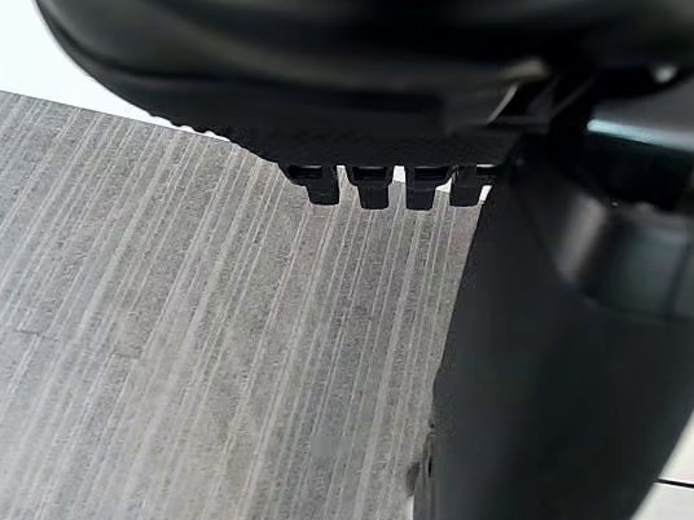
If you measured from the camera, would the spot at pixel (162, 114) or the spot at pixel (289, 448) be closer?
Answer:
The spot at pixel (162, 114).
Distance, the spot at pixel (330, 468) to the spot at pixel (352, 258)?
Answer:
331 millimeters.
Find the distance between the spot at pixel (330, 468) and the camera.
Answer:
559 millimeters.
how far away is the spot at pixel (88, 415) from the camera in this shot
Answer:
607 millimeters.
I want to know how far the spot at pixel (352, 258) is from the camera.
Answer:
677 millimeters.
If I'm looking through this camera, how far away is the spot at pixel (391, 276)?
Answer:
662 millimeters.
